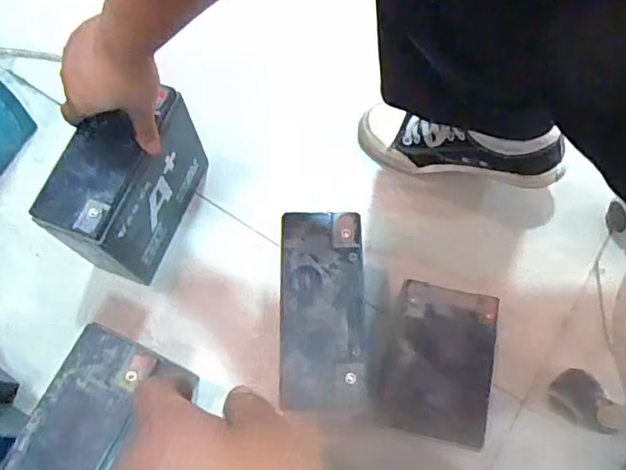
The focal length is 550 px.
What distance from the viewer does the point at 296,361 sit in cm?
47.2

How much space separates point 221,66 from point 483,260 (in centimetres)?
40.1

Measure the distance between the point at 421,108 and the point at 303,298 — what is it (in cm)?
24.5

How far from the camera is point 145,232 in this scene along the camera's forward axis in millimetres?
621

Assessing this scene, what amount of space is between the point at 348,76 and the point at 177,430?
0.57m

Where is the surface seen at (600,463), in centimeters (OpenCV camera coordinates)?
(31.1, 24.7, 59.9)

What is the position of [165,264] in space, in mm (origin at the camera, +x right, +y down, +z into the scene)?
(-180, 35, 677)

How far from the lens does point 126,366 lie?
0.47 meters

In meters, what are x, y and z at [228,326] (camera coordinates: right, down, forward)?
(-0.099, 0.106, 0.645)

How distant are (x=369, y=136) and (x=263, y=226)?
0.579 feet

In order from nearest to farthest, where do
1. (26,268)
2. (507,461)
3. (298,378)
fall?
(298,378)
(507,461)
(26,268)

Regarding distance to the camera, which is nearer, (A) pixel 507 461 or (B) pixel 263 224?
(A) pixel 507 461

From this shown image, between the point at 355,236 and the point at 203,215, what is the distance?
0.26 meters

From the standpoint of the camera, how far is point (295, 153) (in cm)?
71.7

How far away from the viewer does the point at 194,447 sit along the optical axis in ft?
0.64

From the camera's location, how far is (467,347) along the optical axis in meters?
0.55

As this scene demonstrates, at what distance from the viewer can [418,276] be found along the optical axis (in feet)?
2.21

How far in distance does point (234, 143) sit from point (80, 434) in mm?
388

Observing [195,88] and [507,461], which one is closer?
[507,461]

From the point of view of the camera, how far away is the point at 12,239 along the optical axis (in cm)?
68.2

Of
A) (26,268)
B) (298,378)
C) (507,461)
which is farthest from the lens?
(26,268)

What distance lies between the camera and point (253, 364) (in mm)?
619
